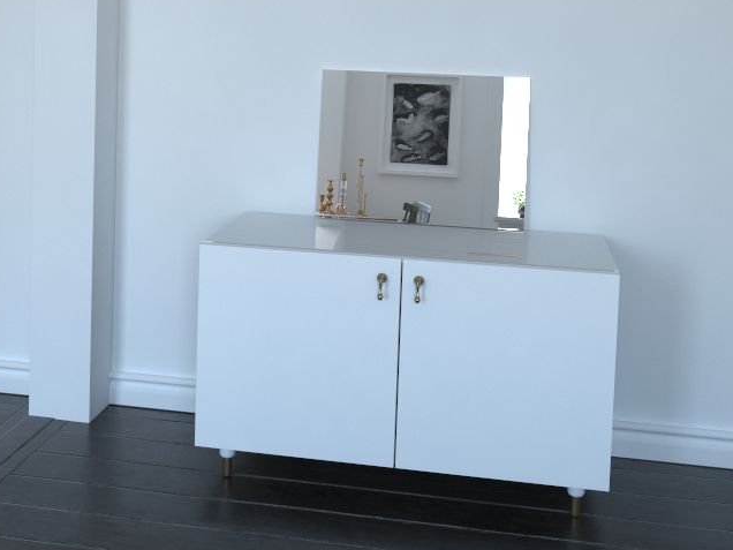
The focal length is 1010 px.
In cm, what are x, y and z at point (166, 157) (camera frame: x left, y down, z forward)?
(71, -41, 355)

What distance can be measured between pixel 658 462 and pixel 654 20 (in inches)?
56.8

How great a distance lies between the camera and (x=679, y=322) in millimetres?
3440

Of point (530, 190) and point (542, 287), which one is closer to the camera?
point (542, 287)

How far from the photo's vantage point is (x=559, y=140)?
3354 mm

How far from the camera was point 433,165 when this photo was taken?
3395 millimetres

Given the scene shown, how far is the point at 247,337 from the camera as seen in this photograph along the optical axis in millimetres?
3063

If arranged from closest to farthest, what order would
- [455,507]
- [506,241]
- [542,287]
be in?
[542,287]
[455,507]
[506,241]

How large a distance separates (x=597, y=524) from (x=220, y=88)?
1.81 meters

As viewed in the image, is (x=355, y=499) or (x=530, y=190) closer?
(x=355, y=499)

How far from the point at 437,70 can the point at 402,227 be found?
485 cm

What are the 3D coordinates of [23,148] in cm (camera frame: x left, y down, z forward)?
(125, -45, 362)

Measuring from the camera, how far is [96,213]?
11.3 ft

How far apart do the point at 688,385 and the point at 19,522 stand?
2.11 meters

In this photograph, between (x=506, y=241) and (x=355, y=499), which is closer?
(x=355, y=499)

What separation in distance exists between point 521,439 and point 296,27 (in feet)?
4.92

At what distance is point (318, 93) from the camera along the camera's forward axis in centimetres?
343

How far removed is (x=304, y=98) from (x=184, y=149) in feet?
1.54

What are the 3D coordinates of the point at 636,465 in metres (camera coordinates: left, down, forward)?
(-0.87, 0.60, 3.50)

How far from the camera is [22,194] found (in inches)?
144

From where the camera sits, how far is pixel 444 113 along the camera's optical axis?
3366 mm

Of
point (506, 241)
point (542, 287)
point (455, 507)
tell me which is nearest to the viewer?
point (542, 287)

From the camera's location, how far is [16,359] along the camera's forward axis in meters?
3.81
